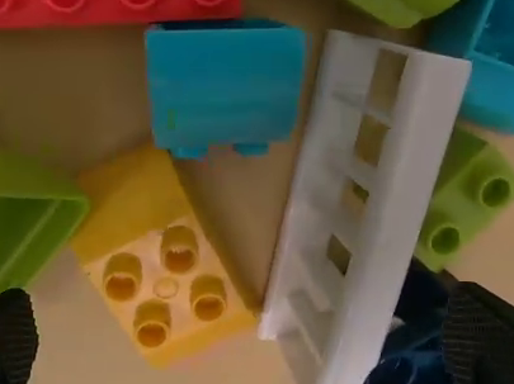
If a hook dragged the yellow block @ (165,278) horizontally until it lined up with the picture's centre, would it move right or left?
right
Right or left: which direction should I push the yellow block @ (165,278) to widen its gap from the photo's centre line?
left
